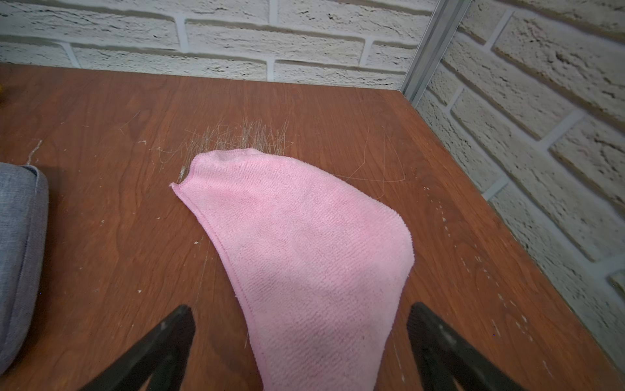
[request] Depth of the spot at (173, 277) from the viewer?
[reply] about 15.8 centimeters
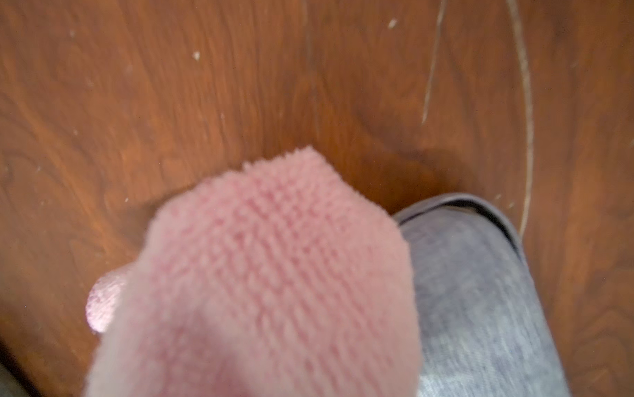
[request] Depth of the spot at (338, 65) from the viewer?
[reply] about 8.1 centimeters
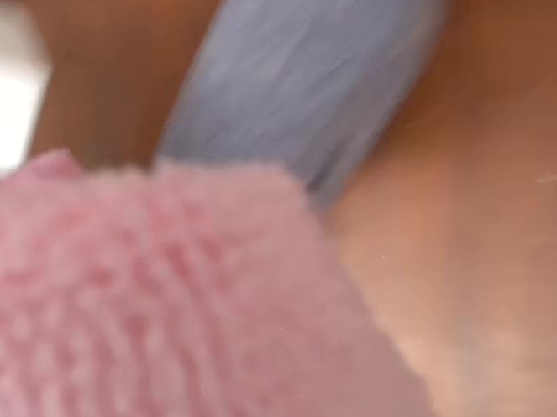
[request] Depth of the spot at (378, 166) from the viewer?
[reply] about 20.4 centimeters
